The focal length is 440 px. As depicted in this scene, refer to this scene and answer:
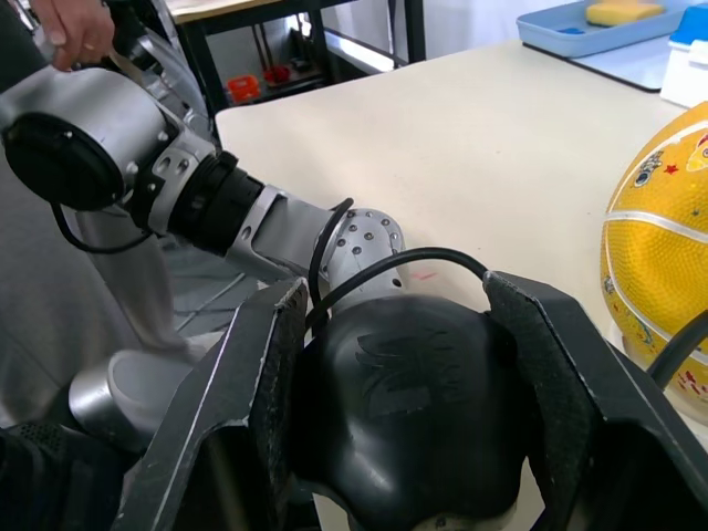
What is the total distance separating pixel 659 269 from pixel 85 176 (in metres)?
0.284

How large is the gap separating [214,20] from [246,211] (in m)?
1.087

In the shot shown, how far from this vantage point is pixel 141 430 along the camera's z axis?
1.219ft

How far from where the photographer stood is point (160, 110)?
0.256 metres

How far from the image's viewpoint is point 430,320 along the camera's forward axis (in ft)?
0.268

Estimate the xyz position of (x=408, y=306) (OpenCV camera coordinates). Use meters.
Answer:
(0.012, 0.008, 0.084)

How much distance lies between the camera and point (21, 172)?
0.236 m

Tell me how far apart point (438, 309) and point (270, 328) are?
0.105ft

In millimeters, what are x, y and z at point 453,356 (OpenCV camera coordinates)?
(19, 16, 76)

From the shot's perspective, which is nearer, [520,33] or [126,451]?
[126,451]

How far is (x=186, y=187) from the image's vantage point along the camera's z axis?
0.831ft

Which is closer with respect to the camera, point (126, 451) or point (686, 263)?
point (686, 263)

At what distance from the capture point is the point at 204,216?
259 mm

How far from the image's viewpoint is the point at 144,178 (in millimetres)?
250

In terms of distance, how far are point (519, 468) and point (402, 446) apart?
0.066ft

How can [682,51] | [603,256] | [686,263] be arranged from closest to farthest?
[686,263]
[603,256]
[682,51]

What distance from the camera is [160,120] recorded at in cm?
25.5

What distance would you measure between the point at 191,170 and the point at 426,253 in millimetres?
151

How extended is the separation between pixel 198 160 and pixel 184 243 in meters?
0.056

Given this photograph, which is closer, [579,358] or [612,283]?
[579,358]

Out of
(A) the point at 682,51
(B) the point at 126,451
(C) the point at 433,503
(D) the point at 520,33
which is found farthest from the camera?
(D) the point at 520,33

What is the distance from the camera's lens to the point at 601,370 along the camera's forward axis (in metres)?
0.061

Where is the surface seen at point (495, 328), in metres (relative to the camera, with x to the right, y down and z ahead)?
(0.028, 0.012, 0.083)
